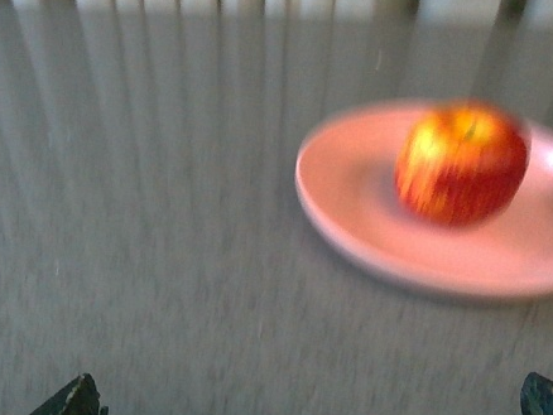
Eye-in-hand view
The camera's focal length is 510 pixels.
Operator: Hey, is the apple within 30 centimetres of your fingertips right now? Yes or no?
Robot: yes
